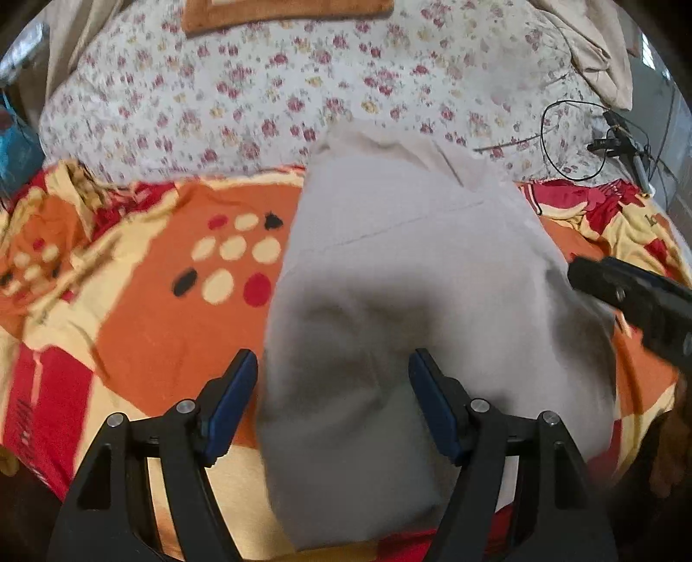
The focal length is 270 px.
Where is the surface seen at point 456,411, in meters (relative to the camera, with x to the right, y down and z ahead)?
(0.039, 0.041, 0.071)

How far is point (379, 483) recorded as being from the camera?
3.45 inches

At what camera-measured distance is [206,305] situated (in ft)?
0.65

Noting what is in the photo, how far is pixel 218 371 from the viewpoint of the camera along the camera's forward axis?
0.527ft

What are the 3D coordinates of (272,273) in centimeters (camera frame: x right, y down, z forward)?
(-5.2, -0.9, 22.3)

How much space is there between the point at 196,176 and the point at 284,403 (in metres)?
0.43

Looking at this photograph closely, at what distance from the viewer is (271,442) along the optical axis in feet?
0.34

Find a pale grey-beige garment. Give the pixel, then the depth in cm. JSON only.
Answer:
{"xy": [389, 282], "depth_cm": 13.7}

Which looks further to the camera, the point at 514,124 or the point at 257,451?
the point at 514,124

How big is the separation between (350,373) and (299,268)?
65 millimetres

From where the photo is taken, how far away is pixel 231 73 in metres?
0.33

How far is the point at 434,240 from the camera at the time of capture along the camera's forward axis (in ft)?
0.48

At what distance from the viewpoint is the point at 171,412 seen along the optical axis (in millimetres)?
66

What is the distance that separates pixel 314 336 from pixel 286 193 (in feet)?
0.86

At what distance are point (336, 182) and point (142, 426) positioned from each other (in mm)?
185

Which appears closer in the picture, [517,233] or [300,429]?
[300,429]

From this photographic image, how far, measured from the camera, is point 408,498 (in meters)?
0.08

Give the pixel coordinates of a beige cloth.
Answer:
[605,51]

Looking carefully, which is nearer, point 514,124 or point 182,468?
point 182,468
